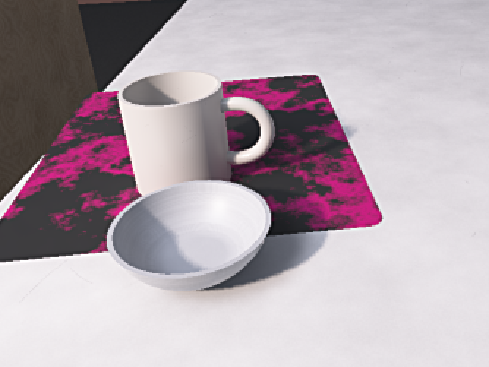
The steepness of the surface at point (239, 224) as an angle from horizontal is 45 deg.
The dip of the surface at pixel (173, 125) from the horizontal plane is 90 deg.
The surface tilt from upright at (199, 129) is 0 deg.
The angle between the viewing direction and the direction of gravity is 59 deg.
